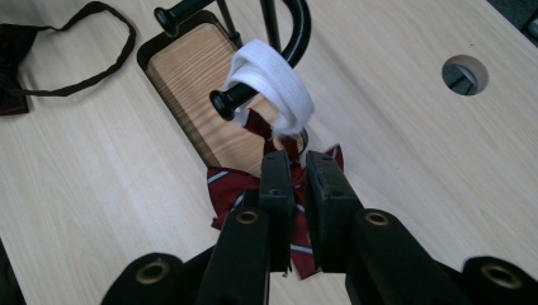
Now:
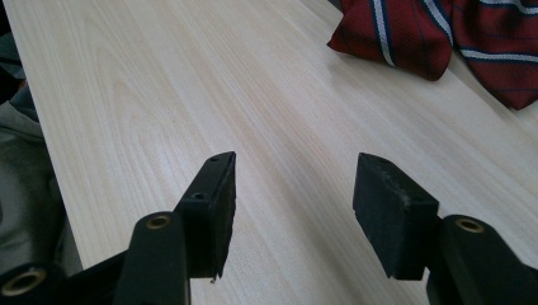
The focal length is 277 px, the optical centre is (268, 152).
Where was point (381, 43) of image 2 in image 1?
hidden
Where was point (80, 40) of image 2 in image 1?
[35, 176]
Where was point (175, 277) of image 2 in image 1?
on the gripper
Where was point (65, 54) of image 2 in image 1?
[22, 187]
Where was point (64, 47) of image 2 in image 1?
[21, 181]
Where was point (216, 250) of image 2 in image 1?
on the gripper
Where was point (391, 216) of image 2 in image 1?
on the gripper
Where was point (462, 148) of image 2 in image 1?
[280, 291]
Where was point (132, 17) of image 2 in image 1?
[79, 163]
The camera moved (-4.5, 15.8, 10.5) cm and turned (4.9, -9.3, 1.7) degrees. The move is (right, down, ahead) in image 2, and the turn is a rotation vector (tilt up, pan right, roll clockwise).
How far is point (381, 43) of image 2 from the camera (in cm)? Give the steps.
Same point in image 1: hidden, so can't triangulate
Depth by eye ≈ 14.7 cm
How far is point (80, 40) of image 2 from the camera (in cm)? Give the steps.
Same point in image 1: (35, 176)
Lens distortion: small
Corrected for the turn = (35, 176) rotated by (-4.9, 9.3, -1.7) degrees = (102, 202)
Disparity in y = 202 - 40 = 162 px
Pixels from centre = 202 - 152 = 50 px
Depth = (focal length · move down - pixels from centre · move ahead) / disparity = (277 · 15.8 - 50 · 10.5) / 162 = (4376.6 - 525) / 162 = 3851.6 / 162 = 23.8 cm
